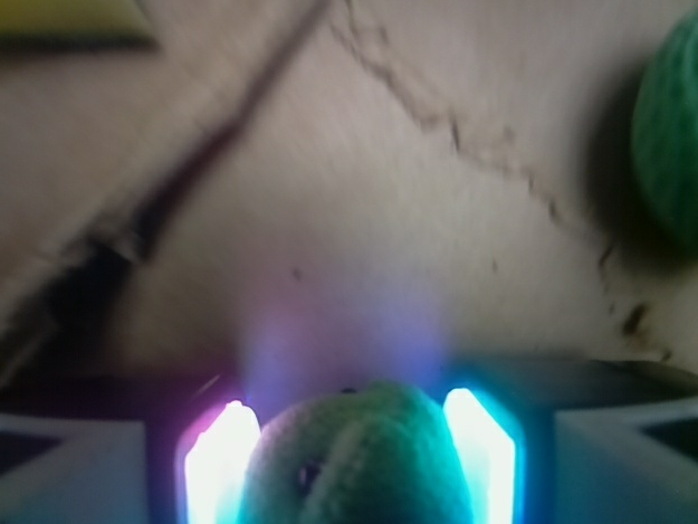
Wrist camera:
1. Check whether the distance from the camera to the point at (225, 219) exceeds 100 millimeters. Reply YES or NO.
NO.
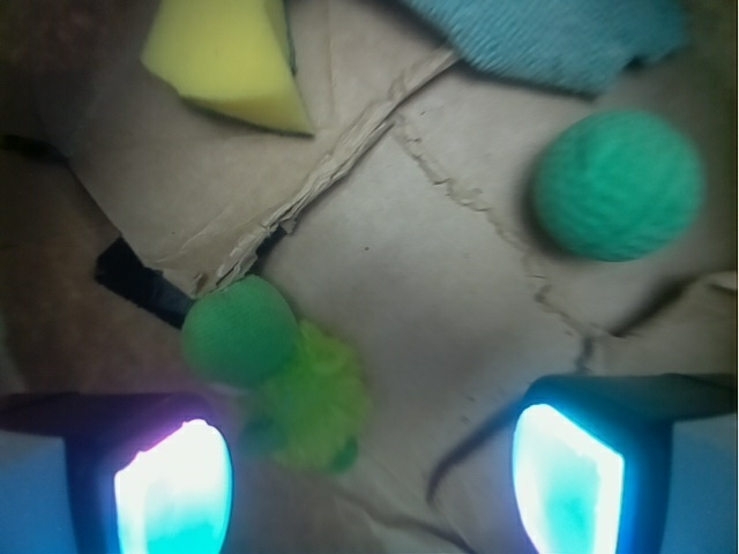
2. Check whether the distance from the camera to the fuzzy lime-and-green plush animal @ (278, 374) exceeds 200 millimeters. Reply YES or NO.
NO.
